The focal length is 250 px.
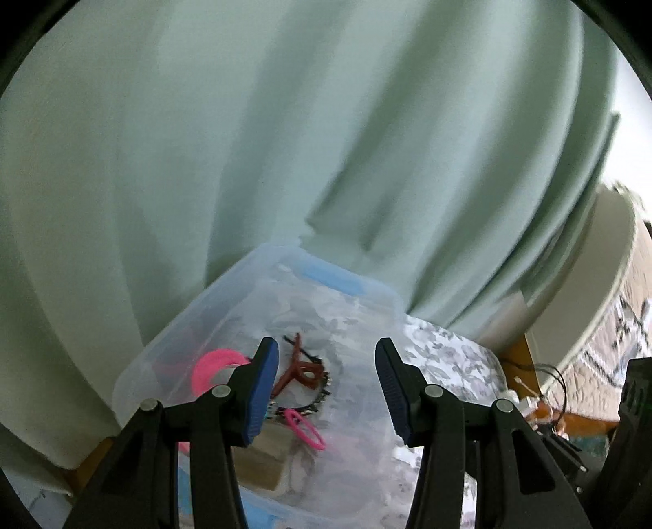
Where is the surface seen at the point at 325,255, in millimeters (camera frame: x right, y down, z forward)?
(1, -52, 539)

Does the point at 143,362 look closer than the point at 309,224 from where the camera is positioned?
Yes

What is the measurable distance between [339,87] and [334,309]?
419 mm

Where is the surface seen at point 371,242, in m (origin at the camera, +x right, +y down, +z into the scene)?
(0.090, -0.072, 0.478)

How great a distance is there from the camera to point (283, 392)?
33.4 cm

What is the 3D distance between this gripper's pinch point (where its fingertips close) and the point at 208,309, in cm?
15.4

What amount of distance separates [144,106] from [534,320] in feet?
2.623

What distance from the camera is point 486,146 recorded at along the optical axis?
0.337 metres

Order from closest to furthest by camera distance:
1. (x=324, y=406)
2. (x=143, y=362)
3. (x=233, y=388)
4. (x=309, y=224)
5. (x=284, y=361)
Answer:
(x=233, y=388)
(x=143, y=362)
(x=324, y=406)
(x=284, y=361)
(x=309, y=224)

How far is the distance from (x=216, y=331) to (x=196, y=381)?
0.218 feet

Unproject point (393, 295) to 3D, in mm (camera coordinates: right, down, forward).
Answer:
(92, 21, 325)

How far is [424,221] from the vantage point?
0.431 m

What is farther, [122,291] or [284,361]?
[284,361]

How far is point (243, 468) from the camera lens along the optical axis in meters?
0.181

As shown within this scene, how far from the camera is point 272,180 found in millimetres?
377

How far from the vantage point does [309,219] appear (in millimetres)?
517

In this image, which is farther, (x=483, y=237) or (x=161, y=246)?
(x=483, y=237)

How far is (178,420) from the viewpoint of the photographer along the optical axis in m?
0.062

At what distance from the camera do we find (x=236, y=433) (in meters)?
0.062

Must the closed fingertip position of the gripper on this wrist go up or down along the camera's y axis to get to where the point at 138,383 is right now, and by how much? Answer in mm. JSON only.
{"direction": "down", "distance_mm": 43}

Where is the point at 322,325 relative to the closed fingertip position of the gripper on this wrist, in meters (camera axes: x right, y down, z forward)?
(-0.005, 0.053, 0.342)

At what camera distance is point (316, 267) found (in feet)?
1.126

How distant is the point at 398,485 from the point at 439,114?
553 mm

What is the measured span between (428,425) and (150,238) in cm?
29.5

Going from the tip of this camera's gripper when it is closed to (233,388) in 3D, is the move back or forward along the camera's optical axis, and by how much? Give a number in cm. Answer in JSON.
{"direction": "back", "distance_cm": 5.2}

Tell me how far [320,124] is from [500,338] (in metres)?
0.660

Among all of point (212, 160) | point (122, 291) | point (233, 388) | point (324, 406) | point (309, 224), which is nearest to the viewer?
point (233, 388)
